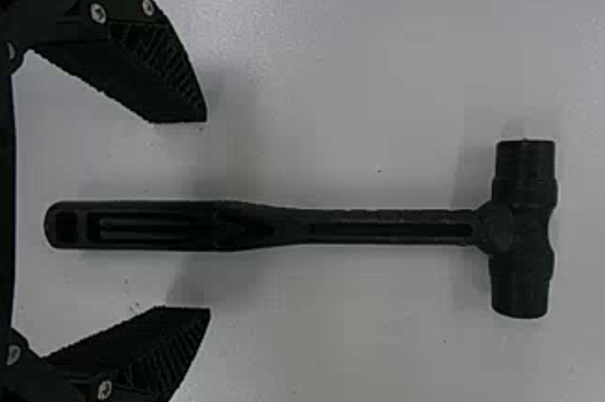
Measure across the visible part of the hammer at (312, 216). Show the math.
Real size ~ 19.5 cm
Edges: (61, 203), (548, 230)
Size in the image = sqrt((548 - 61)**2 + (230 - 203)**2) = 488 px
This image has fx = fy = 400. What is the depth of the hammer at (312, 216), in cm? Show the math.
Depth = focal length * real size / size in the image = 400 * 19.5 / 488 = 16.0 cm
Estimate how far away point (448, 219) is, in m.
0.161
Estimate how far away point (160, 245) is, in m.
0.162
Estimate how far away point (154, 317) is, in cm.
16.4
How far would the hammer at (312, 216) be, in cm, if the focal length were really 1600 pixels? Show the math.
Depth = focal length * real size / size in the image = 1600 * 19.5 / 488 = 63.9 cm
